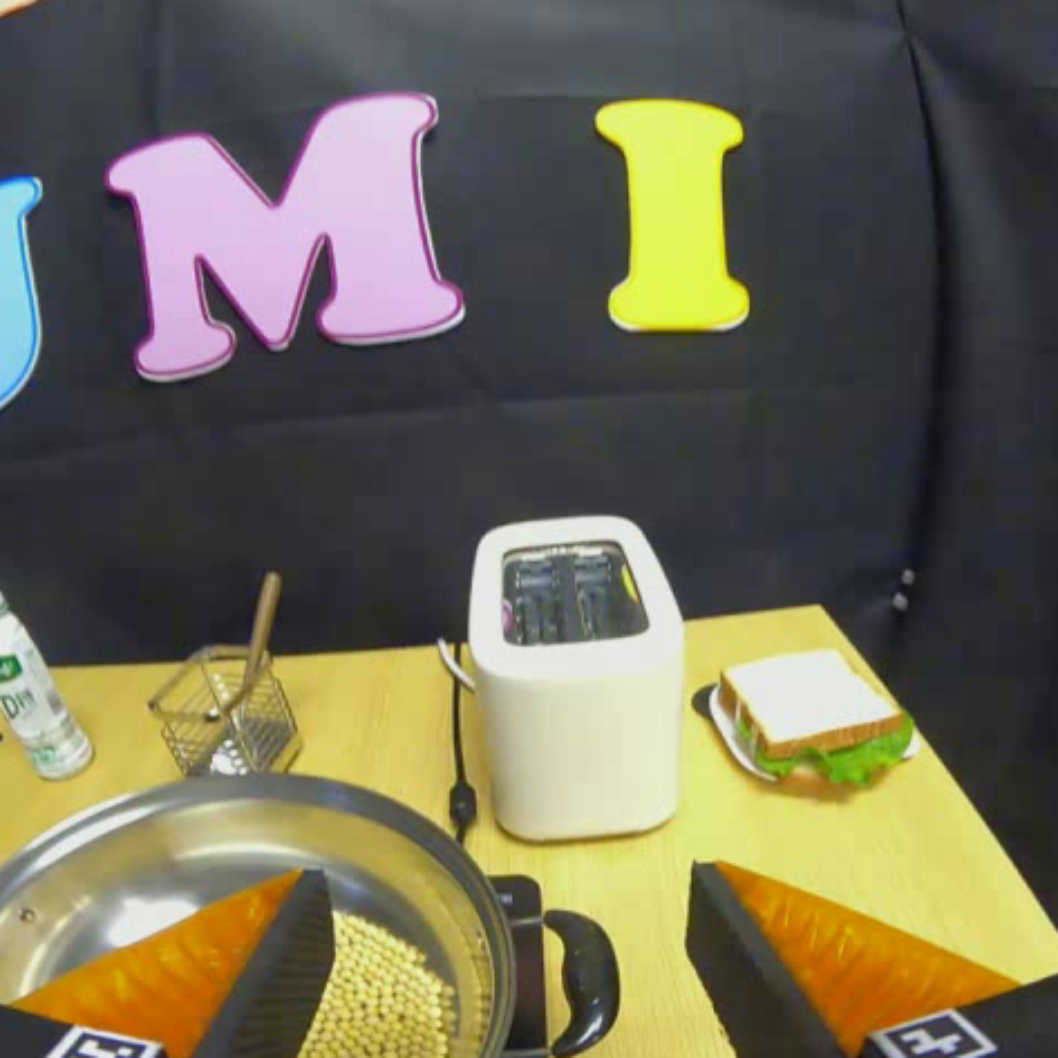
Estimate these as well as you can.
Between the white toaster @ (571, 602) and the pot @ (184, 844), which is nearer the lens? the pot
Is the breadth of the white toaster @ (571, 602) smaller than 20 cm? yes
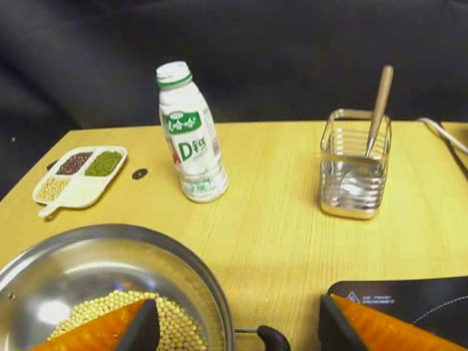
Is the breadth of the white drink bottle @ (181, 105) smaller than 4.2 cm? no
